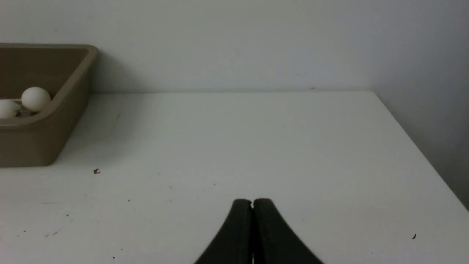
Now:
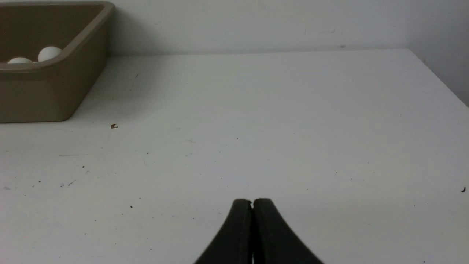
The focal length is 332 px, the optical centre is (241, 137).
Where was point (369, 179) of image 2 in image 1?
[332, 226]
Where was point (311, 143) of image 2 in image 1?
[282, 189]
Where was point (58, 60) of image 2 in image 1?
[46, 116]
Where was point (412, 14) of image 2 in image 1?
[376, 61]
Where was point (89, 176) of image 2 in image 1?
[73, 225]
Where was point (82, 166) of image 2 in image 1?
[66, 215]
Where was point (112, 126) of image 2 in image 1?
[94, 171]
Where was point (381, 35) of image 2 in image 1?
[348, 78]
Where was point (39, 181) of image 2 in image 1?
[25, 230]
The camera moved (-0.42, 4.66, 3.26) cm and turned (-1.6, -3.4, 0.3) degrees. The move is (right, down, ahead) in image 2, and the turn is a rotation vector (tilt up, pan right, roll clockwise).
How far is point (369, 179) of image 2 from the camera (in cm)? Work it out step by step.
In image 1: (332, 226)
Lens distortion: small
With the camera's turn undone = (332, 226) rotated by (1.6, 3.4, -0.3) degrees = (353, 217)
Shift in y = 217 - 179 = 38 px
Pixels from centre = 217 - 137 = 80 px
Depth = (focal length * move down - pixels from centre * move ahead) / shift = (332 * 4.66 - 80 * 3.26) / 38 = (1547.12 - 260.8) / 38 = 1286.32 / 38 = 33.9 cm
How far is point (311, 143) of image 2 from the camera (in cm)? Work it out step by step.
In image 1: (282, 189)
Lens distortion: small
With the camera's turn undone = (282, 189) rotated by (1.6, 3.4, -0.3) degrees = (302, 180)
Shift in y = 180 - 143 = 37 px
Pixels from centre = 180 - 137 = 43 px
Depth = (focal length * move down - pixels from centre * move ahead) / shift = (332 * 4.66 - 43 * 3.26) / 37 = (1547.12 - 140.18) / 37 = 1406.94 / 37 = 38.0 cm
